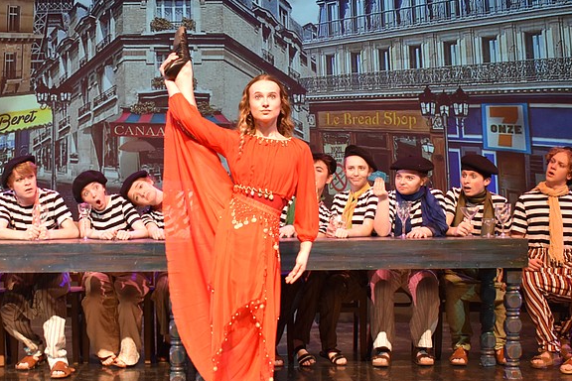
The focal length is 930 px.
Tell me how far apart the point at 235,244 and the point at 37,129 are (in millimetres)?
4761

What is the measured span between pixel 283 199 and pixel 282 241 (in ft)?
1.51

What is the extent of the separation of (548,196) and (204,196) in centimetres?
216

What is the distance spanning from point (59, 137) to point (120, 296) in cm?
364

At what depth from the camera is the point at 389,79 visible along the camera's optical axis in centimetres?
866

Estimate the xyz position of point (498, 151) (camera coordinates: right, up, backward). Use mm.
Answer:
(1921, 350, -8670)

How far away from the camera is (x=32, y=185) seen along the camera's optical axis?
516 centimetres

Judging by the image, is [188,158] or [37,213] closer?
[188,158]

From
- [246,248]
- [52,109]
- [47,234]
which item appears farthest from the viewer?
[52,109]

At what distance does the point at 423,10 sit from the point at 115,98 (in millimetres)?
2880

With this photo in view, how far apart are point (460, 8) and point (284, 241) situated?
4.62 m

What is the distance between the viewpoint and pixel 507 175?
8.67 m

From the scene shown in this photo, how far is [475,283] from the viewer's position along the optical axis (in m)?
5.26

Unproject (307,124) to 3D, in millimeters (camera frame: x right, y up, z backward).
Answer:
(192, 608, -8703)

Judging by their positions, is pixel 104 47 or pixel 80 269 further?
pixel 104 47

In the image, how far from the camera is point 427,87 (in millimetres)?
8638

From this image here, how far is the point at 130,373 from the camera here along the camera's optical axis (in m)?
4.92

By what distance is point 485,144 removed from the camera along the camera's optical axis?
8.66m

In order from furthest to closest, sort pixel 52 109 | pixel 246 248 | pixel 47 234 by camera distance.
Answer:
pixel 52 109
pixel 47 234
pixel 246 248

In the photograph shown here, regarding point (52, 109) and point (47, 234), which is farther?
point (52, 109)

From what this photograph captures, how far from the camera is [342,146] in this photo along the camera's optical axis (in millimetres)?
8700

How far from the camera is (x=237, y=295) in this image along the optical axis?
3981 millimetres

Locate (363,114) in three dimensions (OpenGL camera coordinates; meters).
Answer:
(0.72, 0.70, -8.75)
